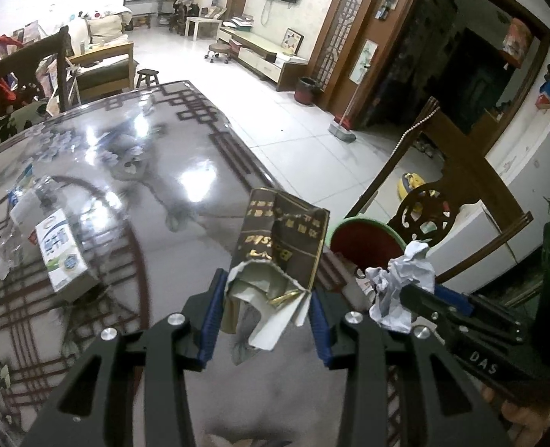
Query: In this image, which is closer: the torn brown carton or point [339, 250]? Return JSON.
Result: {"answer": "torn brown carton"}
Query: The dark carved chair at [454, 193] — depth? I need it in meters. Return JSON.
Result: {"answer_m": 0.473}
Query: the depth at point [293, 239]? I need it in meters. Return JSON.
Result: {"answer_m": 0.109}
